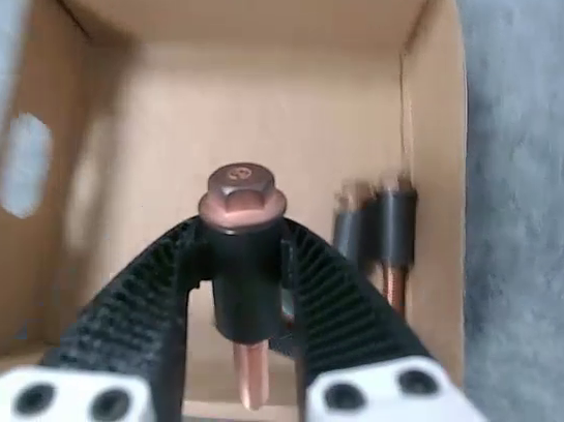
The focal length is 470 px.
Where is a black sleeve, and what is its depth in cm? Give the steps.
Pixel: (242, 282)
Endpoints: (212, 284), (280, 281)
Apparent size = √((280 − 212)² + (284 − 281)²) = 68 px
Physical size ≈ 1.8 cm
Distance from the camera = focal length × physical size / apparent size = 470 × 1.8 / 68 = 12.4 cm
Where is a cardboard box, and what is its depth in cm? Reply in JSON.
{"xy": [239, 123], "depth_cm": 24.3}
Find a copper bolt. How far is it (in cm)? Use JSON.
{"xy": [242, 192], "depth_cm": 11.5}
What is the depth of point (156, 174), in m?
0.243
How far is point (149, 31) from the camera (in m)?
0.250
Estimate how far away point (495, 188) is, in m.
0.233
